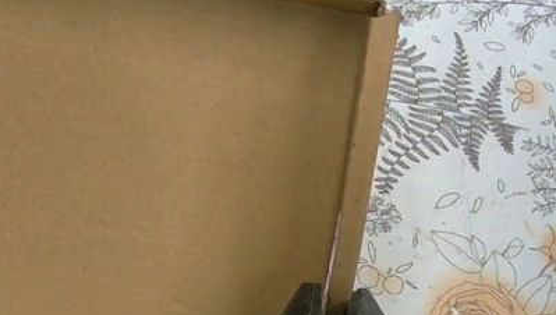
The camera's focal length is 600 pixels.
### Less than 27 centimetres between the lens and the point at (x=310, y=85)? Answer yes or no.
yes

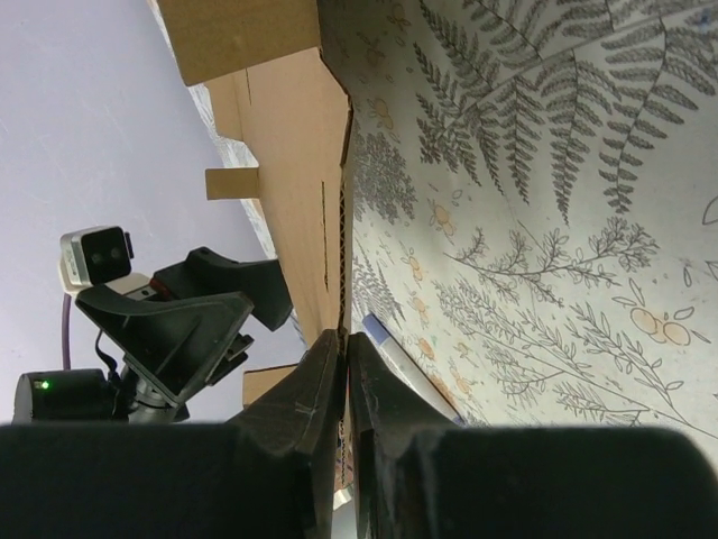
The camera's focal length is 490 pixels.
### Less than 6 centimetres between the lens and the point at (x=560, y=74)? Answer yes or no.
no

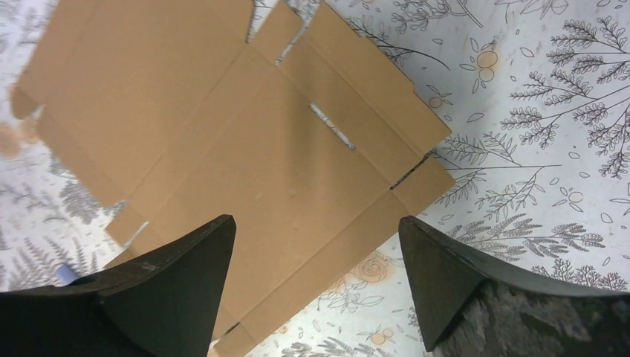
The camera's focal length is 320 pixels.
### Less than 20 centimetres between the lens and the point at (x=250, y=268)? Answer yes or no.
no

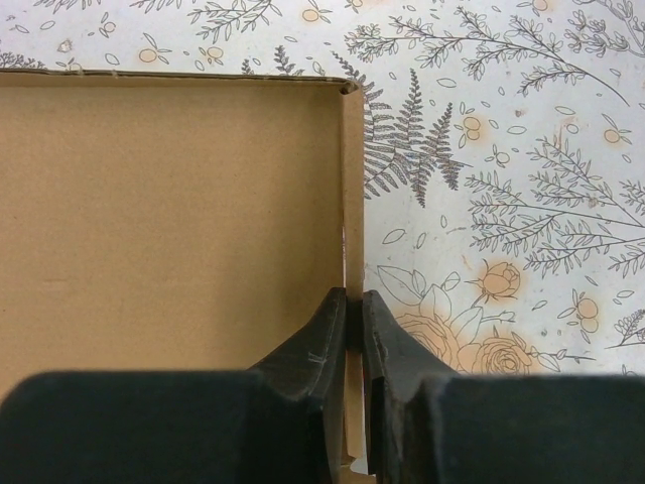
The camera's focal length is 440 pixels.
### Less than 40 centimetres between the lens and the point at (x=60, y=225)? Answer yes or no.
yes

